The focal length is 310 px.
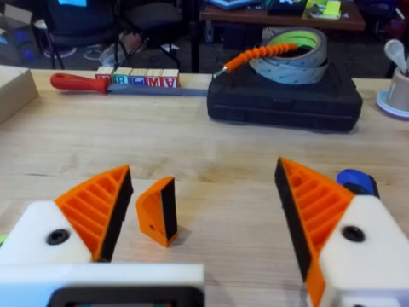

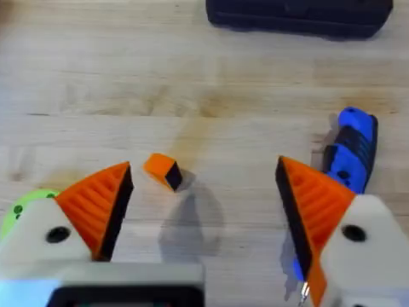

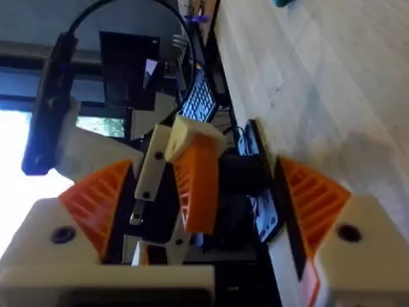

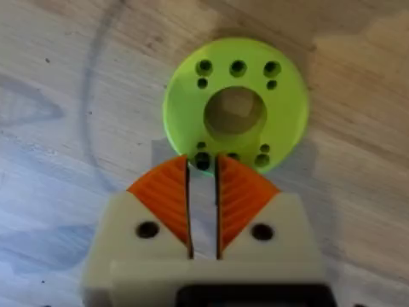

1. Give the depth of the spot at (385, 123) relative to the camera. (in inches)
8.2
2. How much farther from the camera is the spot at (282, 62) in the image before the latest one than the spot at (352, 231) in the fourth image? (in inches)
7.7
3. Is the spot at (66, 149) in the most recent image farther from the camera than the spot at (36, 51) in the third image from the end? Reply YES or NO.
NO.
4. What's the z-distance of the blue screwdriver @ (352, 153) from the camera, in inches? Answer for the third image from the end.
13.7
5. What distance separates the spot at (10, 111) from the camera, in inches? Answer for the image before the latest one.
120.8
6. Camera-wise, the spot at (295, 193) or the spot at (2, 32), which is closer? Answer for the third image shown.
spot at (295, 193)
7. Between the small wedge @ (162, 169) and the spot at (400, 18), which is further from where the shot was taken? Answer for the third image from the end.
spot at (400, 18)
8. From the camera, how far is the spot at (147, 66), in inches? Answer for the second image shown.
16.8
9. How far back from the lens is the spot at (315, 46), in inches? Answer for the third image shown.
14.2
